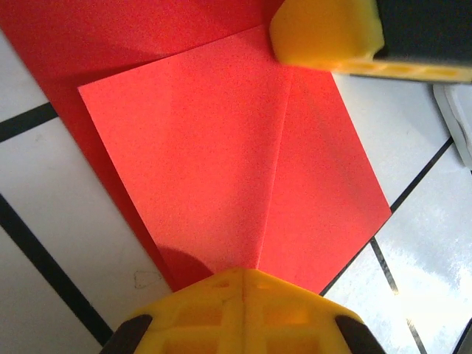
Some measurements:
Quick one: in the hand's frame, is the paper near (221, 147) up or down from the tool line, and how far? Up: 40 millimetres
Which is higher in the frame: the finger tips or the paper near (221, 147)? The paper near (221, 147)
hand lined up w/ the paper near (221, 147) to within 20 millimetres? No
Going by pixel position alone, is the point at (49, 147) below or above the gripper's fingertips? Above
